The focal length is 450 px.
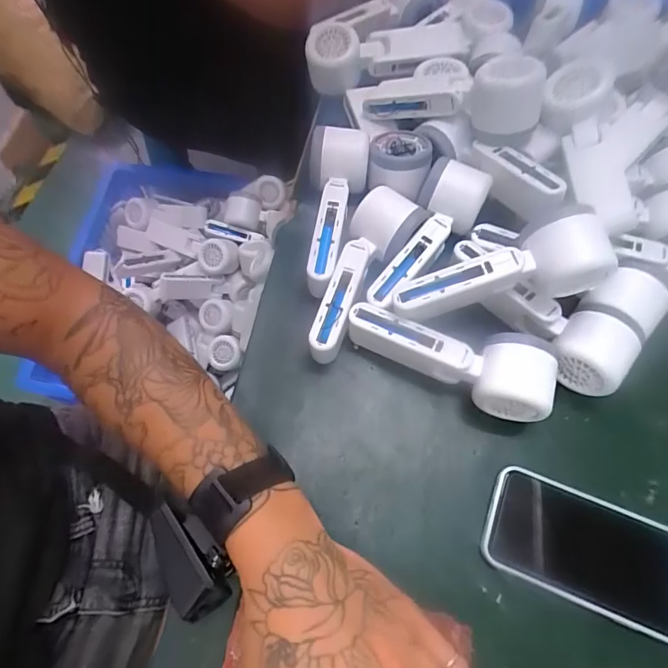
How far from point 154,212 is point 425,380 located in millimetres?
619

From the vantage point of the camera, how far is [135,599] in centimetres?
41.9

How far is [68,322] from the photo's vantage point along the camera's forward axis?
0.314 m

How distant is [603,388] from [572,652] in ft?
0.606

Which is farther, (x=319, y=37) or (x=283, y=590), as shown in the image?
(x=319, y=37)

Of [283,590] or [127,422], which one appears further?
[127,422]

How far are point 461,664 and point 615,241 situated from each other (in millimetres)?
337

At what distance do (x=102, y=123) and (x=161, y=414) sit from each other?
1459 millimetres

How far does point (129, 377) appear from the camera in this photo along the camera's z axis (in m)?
0.305

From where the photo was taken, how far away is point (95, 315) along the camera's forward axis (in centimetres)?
32.1

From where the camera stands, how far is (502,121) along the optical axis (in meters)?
0.395

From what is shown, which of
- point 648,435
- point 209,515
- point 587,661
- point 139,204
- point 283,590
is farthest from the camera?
point 139,204

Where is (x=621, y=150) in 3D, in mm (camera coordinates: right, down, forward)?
(258, -164, 401)

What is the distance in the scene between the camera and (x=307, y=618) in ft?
0.762

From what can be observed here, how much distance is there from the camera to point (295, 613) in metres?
0.234

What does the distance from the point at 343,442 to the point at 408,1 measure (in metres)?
0.482

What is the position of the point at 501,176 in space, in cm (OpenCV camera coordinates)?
(14.6, -13.7, 39.1)

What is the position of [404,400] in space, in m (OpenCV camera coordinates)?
(0.058, 0.055, 0.373)

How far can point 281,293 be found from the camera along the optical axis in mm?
439

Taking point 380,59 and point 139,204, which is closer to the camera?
point 380,59

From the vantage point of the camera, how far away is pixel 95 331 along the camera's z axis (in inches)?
12.58

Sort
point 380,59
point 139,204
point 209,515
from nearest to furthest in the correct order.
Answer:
point 209,515
point 380,59
point 139,204

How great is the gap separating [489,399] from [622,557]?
0.160 meters
